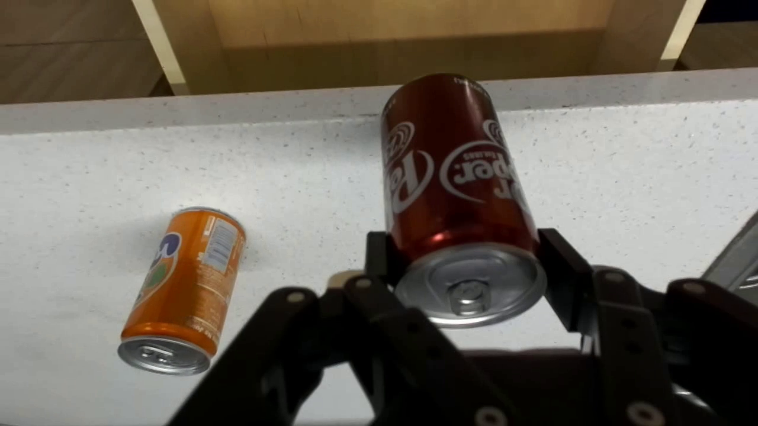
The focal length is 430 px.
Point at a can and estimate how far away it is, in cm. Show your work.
Location: (174, 323)
Endpoints: (156, 372), (223, 212)
Apparent size = √((223 − 156)² + (372 − 212)²) = 173 px
Actual size ≈ 11.3 cm
Depth = focal length × actual size ÷ apparent size = 430 × 11.3 ÷ 173 = 28.1 cm
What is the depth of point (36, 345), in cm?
47.7
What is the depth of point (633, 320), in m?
0.094
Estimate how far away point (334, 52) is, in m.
0.395
